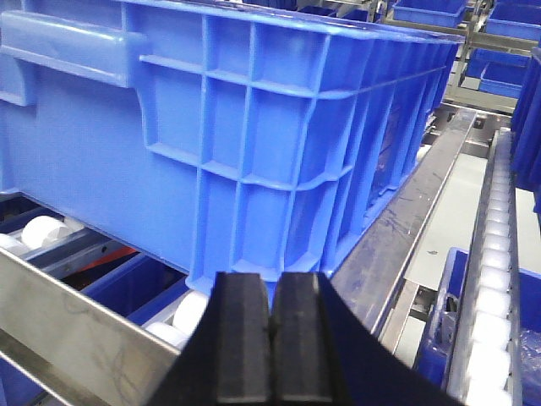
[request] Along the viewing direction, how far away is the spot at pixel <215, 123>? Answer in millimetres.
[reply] about 231 millimetres
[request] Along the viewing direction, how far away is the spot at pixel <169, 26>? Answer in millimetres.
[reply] about 222 millimetres
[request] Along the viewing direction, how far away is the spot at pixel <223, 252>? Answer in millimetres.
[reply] about 256 millimetres
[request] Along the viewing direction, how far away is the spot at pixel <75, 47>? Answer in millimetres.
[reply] about 238 millimetres
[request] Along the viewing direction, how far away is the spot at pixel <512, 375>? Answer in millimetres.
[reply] about 256 millimetres
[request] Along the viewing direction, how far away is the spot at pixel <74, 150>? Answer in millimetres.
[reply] about 301 millimetres
